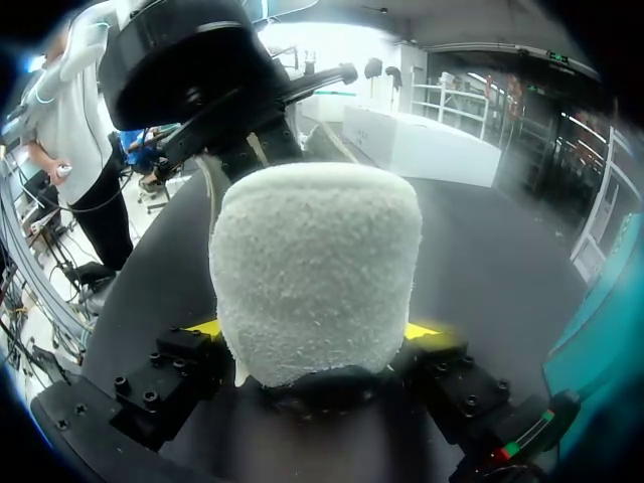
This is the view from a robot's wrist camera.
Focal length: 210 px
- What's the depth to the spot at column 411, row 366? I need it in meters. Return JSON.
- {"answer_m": 0.067}
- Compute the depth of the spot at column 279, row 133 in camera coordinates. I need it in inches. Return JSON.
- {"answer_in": 4.4}
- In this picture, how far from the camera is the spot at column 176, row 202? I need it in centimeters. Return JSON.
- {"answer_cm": 27.4}
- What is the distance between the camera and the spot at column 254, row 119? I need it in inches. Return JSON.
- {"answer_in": 4.0}
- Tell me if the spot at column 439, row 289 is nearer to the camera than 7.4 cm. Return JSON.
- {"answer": false}
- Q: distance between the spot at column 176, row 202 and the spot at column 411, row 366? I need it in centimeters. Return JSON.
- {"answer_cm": 34.4}
